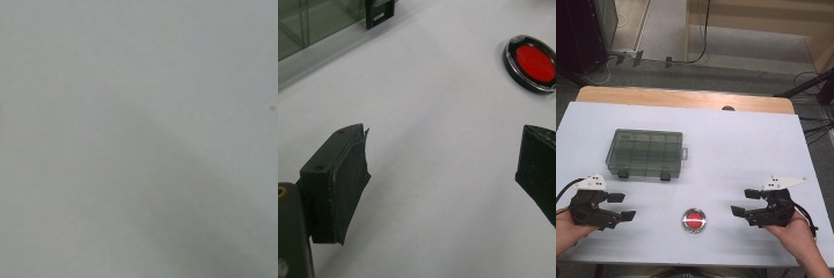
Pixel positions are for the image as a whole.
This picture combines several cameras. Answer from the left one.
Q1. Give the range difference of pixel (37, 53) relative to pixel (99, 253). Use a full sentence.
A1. The depth of pixel (37, 53) exceeds that of pixel (99, 253) by 4.4 cm.

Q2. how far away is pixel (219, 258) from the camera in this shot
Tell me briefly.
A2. The image puts pixel (219, 258) at a depth of 15.0 cm.

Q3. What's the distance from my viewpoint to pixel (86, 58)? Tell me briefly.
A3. The distance from the camera to pixel (86, 58) is 19.5 cm.

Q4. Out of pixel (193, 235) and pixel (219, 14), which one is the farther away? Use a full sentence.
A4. Out of pixel (193, 235) and pixel (219, 14), the one further from the camera is pixel (219, 14).

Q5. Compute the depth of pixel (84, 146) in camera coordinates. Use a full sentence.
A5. Relative to the camera, pixel (84, 146) sits at a depth of 17.7 cm.

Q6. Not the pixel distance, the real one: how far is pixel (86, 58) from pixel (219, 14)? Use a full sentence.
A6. Measured point to point, pixel (86, 58) and pixel (219, 14) are 4.7 cm apart.

